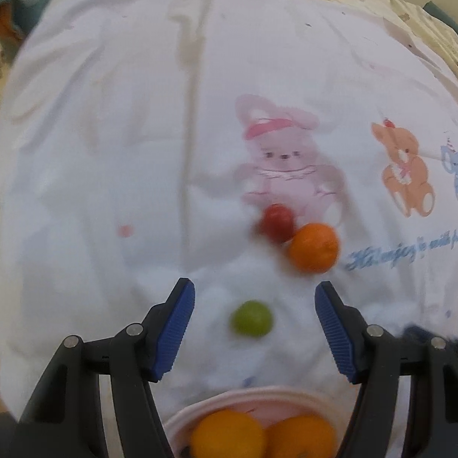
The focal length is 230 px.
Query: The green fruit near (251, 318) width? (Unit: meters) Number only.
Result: 0.032
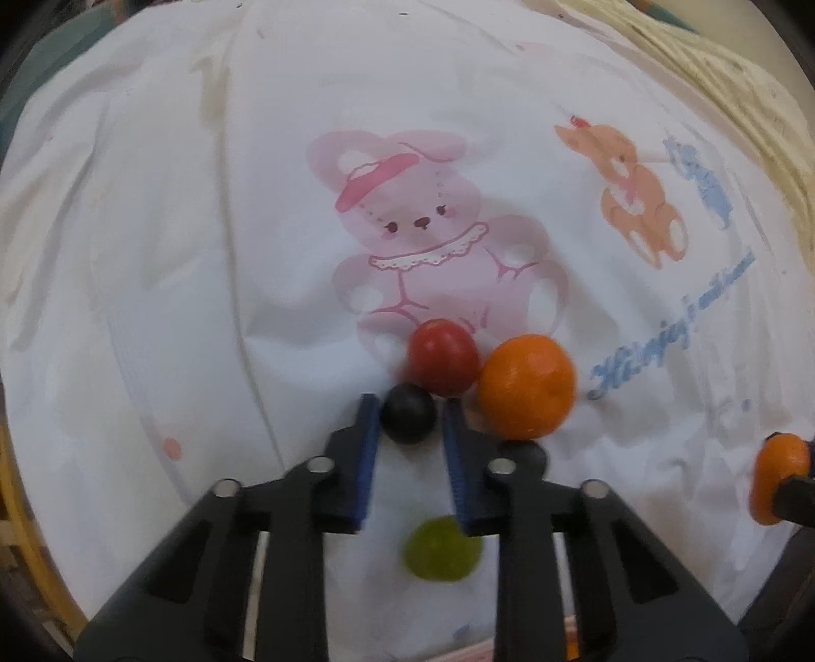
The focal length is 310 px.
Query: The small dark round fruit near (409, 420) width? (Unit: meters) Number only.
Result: 0.023
